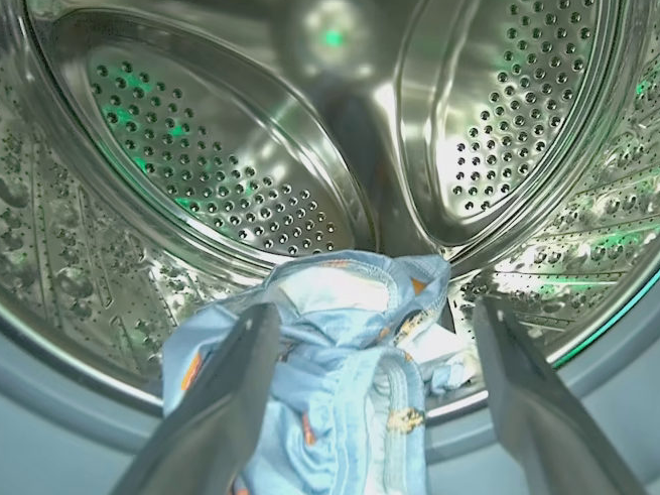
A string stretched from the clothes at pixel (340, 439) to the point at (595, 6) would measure 366 millimeters.
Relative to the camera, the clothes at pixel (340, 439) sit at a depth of 188 millimeters.
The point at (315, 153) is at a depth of 438 millimeters.
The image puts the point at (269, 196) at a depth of 459 millimeters.
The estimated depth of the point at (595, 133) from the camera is 372 millimeters.
